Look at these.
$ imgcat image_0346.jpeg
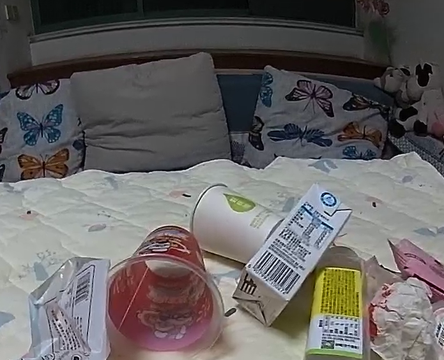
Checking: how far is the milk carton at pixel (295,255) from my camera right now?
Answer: Approx. 28.8 centimetres
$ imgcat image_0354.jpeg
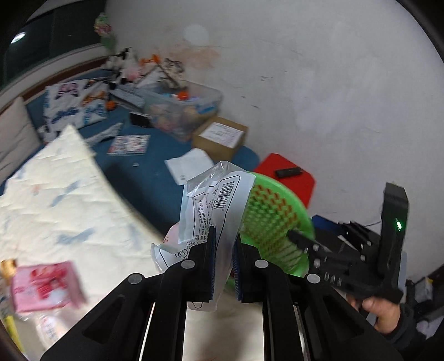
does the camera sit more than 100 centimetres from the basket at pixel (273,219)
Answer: No
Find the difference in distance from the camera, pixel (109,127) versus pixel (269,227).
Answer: Approx. 43.2 centimetres
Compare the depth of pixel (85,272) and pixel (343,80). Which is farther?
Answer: Pixel (343,80)
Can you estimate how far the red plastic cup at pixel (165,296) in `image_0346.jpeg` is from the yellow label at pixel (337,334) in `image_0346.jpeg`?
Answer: Approx. 16.7 centimetres
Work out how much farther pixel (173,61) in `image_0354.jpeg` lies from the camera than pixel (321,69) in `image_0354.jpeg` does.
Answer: Approx. 33.0 centimetres
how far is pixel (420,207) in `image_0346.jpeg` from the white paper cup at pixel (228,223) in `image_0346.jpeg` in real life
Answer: Approx. 34.3 centimetres
